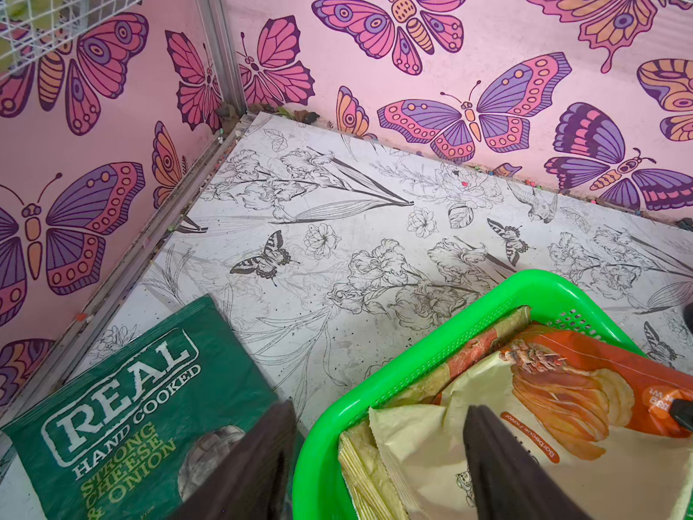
Operator: Want the cream-and-orange bag at (582, 397) farther from the image centre? Push it from which side, left or right?
Robot: Left.
Operator: To get the cream-and-orange bag at (582, 397) more centred, should the arm rotate the camera a bit left?
Robot: No.
